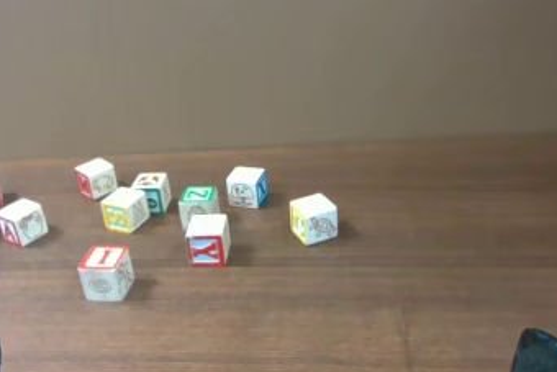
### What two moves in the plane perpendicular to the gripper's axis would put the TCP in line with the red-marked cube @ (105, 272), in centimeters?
Go 11.2 cm left and 16.6 cm down.

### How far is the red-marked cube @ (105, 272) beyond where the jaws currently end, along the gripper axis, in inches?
Approximately 9.7 in.

